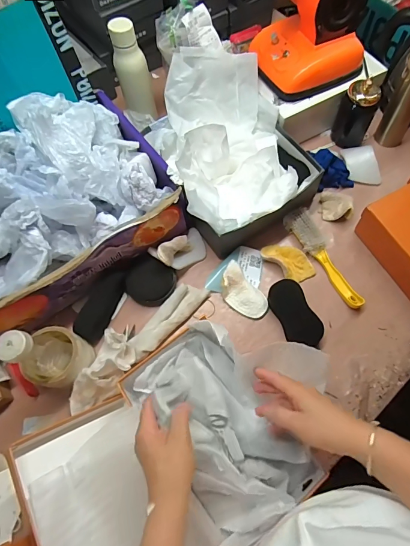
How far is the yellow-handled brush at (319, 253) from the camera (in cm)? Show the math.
Opposite edges: (293, 212), (355, 310)
Real size parallel to the image plane ≈ 22.9 cm
Size in pixels = √((355 - 293)² + (310 - 212)²) = 116 px
Focal length ≈ 350 px
Distance = focal length · real size / size in pixels = 350 · 22.9 / 116 = 69.1 cm
